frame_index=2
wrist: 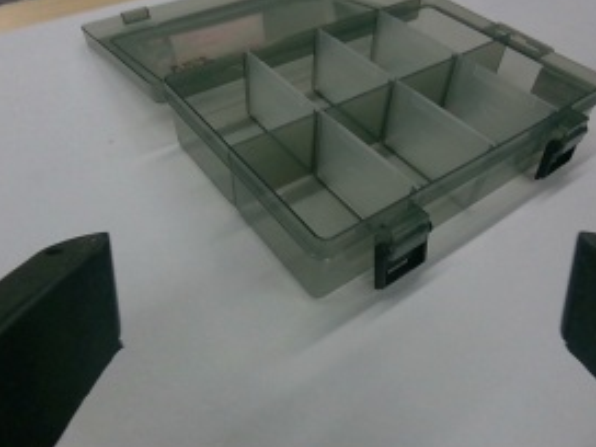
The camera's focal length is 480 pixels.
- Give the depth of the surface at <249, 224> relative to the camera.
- 227 mm
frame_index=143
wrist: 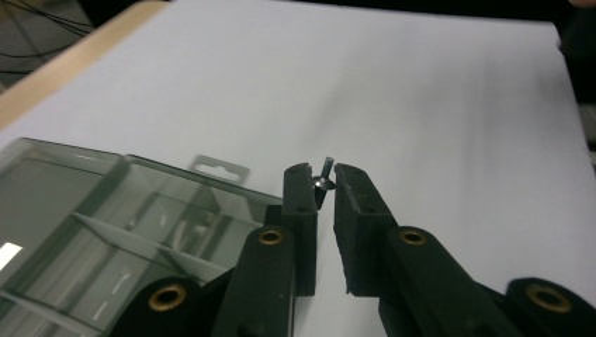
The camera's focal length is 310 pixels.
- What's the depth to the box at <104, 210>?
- 203 mm
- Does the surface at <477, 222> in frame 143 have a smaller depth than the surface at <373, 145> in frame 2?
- yes
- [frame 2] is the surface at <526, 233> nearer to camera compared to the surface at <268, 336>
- no
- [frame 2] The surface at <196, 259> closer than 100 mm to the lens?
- no
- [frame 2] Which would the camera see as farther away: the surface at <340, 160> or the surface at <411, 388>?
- the surface at <340, 160>
